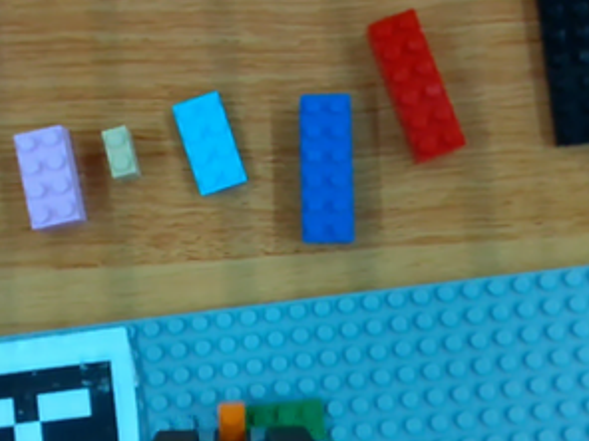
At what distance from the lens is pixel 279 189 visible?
0.978ft

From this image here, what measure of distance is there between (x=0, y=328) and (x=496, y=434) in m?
0.164

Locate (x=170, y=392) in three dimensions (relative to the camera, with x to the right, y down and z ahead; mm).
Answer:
(-40, 56, 290)

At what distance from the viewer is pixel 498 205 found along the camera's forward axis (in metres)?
0.298

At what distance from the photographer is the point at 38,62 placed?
30.1 cm

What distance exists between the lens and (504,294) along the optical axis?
29.3 cm

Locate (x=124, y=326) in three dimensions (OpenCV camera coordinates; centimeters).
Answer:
(-5.6, 3.5, 29.1)

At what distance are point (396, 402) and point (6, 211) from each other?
14.3cm

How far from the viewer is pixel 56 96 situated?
30.1 centimetres

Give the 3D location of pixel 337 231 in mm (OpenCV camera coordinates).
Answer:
(14, 3, 286)

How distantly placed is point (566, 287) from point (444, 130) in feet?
0.208

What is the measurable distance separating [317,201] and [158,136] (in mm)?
59

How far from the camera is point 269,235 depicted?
29.7 centimetres

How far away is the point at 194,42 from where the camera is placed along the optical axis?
0.302 metres

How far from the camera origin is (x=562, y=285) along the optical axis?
0.964 feet

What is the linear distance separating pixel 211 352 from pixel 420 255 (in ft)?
0.247

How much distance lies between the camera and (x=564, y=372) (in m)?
0.291

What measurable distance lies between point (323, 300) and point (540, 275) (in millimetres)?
70
